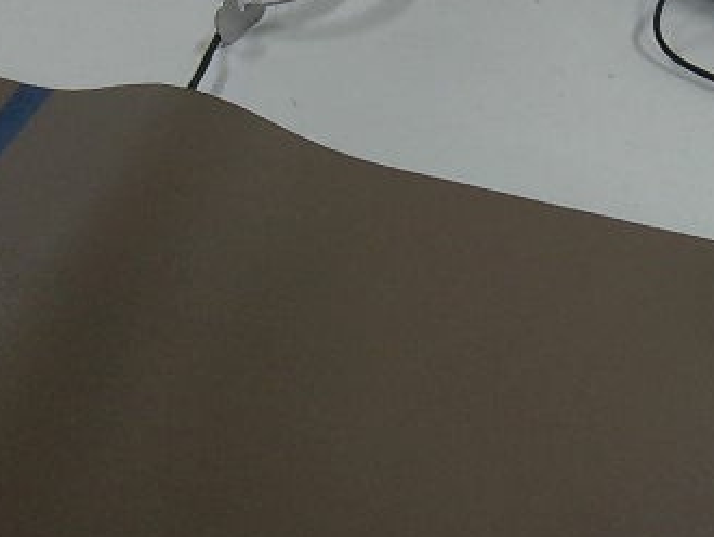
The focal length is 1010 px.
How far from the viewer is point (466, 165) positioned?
440mm

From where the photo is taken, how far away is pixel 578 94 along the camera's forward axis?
1.553 feet

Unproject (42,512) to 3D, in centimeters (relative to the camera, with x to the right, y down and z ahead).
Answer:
(-6.5, 5.1, 21.8)

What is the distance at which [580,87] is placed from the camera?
47.7cm

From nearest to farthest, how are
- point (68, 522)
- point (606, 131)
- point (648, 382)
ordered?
point (68, 522) → point (648, 382) → point (606, 131)

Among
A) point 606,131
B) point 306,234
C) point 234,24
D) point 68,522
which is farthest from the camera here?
point 234,24

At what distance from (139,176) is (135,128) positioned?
1.8cm

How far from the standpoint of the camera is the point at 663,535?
0.699 ft

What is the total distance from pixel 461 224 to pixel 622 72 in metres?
0.250

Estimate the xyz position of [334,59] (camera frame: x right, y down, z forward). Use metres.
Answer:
(-0.011, -0.101, 0.488)

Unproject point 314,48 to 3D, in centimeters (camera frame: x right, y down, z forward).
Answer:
(-2.0, -10.7, 49.3)

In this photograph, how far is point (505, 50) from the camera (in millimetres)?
494

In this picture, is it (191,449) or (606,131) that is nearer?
(191,449)

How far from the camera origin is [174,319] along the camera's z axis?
0.251 metres

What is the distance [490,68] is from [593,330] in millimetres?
261

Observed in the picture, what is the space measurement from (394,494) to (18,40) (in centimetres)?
35.6

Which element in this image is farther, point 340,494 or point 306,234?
point 306,234

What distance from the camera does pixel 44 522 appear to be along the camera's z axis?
0.216 meters

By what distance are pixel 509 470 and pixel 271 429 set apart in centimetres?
5.4

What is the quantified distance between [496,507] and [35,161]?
15.9cm

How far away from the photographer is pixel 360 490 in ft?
0.725

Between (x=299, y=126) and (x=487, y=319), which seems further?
(x=299, y=126)

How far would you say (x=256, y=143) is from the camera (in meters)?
0.288
